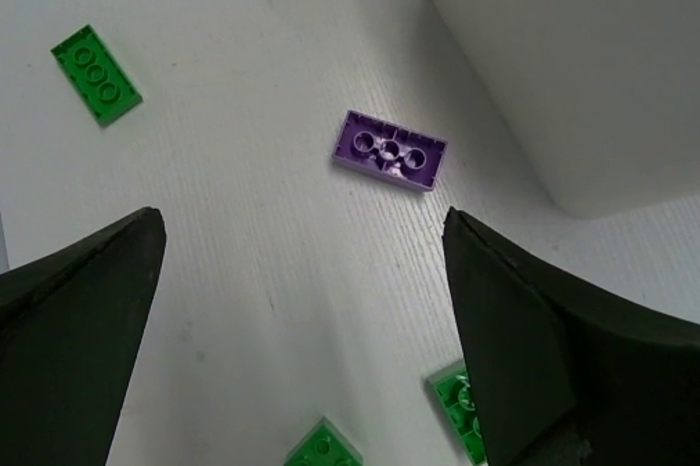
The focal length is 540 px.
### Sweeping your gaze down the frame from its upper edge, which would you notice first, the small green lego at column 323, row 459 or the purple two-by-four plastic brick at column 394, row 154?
the purple two-by-four plastic brick

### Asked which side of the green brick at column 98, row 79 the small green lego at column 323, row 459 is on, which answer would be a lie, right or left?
left

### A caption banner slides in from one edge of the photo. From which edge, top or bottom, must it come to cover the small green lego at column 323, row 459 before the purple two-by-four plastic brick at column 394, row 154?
bottom

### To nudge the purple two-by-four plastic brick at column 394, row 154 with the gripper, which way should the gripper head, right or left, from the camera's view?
right

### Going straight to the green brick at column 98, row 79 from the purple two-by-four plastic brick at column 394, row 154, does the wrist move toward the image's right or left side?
left

